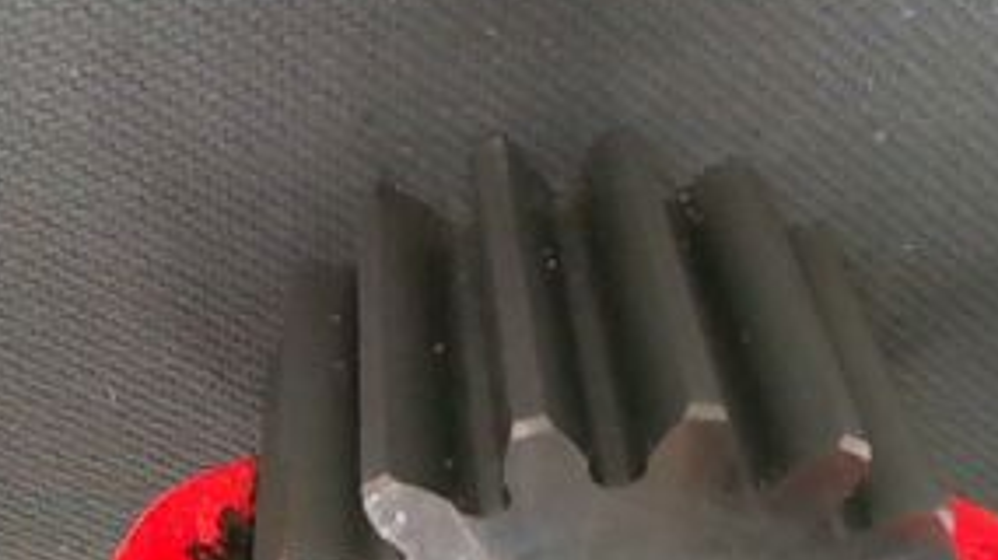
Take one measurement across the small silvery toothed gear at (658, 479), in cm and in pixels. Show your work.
Physical size ≈ 3.6 cm
Edges: (259, 502), (924, 464)
Apparent size = √((924 − 259)² + (502 − 464)²) = 666 px
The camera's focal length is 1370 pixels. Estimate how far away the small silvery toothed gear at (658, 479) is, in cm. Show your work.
Depth = focal length × physical size / apparent size = 1370 × 3.6 / 666 = 7.4 cm
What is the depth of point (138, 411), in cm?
9.8
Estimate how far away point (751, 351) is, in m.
0.07
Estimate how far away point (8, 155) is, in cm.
8.4
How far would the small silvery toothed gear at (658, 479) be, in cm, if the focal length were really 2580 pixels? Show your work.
Depth = focal length × physical size / apparent size = 2580 × 3.6 / 666 = 13.9 cm
